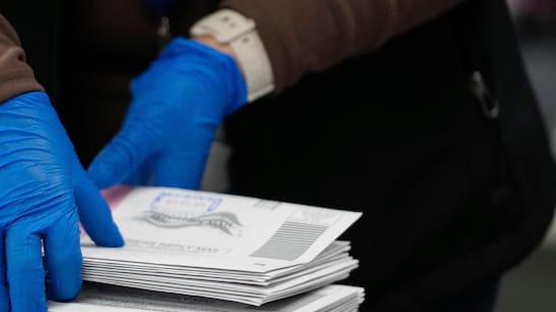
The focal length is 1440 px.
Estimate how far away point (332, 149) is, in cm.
121.7
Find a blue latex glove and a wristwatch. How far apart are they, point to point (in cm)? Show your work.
Blue latex glove: at (16, 217), depth ≈ 90.1 cm
Wristwatch: at (242, 47), depth ≈ 108.6 cm
Difference across the image ≈ 20.1 cm
Depth difference = 108.6 - 90.1 = 18.5 cm
Distance = sqrt(difference across the image^2 + depth difference^2) = sqrt(20.1^2 + 18.5^2) = 27.3 cm
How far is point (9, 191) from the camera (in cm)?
91.7
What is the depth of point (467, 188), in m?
1.22
